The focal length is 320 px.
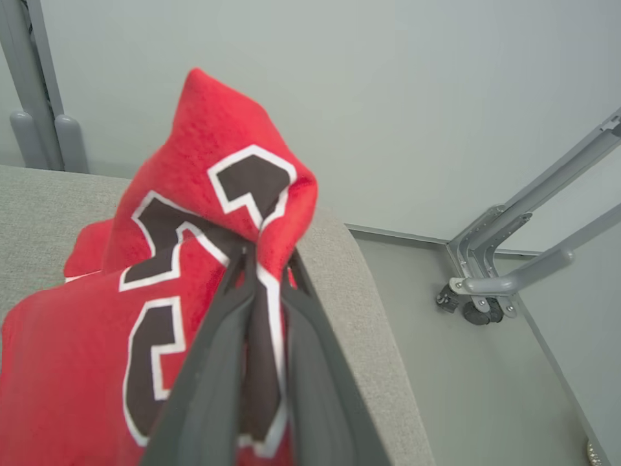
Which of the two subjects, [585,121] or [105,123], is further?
[585,121]

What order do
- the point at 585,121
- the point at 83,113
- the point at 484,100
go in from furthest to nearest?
the point at 585,121 > the point at 484,100 > the point at 83,113

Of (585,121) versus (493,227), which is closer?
(585,121)

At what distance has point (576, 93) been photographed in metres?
0.625

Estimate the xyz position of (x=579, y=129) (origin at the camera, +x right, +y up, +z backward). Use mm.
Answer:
(549, 212, -697)

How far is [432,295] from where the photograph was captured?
87.9cm

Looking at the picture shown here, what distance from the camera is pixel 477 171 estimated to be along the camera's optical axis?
0.758m

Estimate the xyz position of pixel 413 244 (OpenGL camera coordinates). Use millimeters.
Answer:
(297, -32, -970)

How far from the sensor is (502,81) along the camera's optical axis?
58.6 centimetres

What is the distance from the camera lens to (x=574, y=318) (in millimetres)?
757

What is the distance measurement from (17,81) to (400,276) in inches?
35.42

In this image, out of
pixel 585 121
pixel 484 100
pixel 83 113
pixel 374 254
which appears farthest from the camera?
pixel 374 254

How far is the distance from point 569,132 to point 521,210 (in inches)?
8.57

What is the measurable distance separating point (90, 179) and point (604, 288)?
95.8 cm

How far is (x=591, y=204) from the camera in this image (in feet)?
2.916

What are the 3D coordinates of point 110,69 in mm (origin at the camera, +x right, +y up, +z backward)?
(-312, 257, -452)

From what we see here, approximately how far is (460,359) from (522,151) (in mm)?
489

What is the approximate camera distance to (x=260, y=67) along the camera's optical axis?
498 millimetres

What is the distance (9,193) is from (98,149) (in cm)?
34.4

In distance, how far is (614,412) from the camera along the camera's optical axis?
0.637 metres

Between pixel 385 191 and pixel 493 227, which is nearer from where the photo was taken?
pixel 385 191

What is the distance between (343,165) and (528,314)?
611 millimetres

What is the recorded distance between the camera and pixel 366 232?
892mm
